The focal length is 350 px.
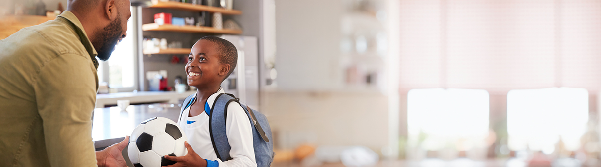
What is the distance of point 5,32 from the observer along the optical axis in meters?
2.47

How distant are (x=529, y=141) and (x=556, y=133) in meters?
0.31

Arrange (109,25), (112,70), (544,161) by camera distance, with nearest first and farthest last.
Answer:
(109,25) < (112,70) < (544,161)

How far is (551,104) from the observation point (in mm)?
4512

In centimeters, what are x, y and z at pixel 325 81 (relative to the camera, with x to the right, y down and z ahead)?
(24, -2, 335)

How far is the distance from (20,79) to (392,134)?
14.0 ft

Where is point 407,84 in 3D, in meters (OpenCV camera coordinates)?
(1.41, 0.01, 4.58)

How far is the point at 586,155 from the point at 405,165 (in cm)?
216

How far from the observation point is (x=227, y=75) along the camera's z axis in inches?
33.6

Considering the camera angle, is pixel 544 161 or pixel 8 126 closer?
pixel 8 126

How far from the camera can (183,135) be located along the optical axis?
0.74m

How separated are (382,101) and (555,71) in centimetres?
249

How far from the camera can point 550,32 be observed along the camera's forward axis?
16.1ft

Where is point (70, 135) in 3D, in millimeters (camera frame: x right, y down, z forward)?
(-374, 85, 564)

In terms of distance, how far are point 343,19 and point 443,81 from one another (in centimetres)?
254

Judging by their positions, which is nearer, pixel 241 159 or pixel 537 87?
pixel 241 159

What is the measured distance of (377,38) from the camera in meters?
3.25

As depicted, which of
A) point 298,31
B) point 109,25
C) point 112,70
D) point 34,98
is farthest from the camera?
point 112,70

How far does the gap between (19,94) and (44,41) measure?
0.10 meters

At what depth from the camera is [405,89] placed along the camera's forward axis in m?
4.56

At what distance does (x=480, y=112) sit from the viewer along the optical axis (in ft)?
15.0

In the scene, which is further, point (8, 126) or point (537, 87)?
point (537, 87)

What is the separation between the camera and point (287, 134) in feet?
9.51
